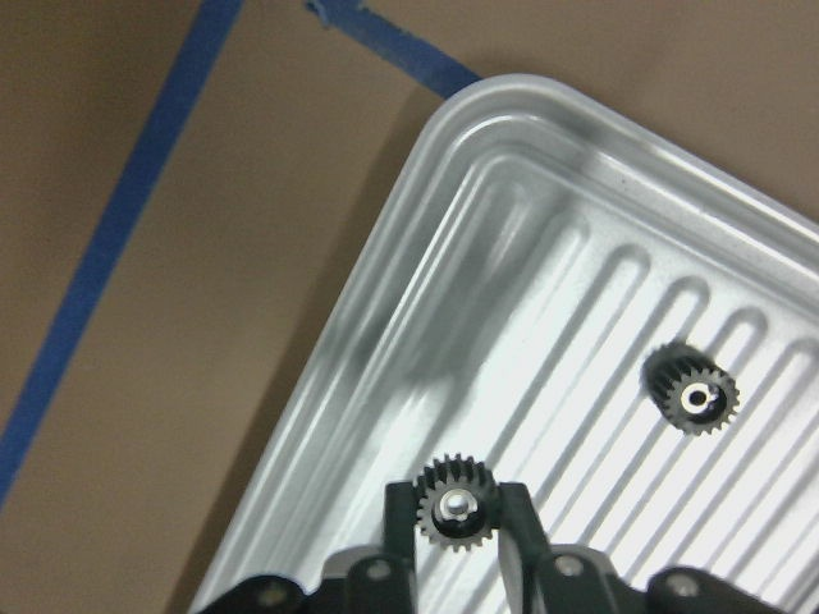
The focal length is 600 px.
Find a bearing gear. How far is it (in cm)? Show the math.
Position in the image: (456, 489)
Edge pixels: (456, 456), (456, 550)
Size in pixels = 550 − 456 = 94 px
Physical size ≈ 2.3 cm
Depth = focal length × physical size / size in pixels = 600 × 2.3 / 94 = 14.7 cm
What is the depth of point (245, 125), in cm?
16.8
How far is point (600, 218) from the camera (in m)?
0.168
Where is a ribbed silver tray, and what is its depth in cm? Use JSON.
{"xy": [550, 242], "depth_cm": 17.0}
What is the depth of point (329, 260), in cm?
17.5
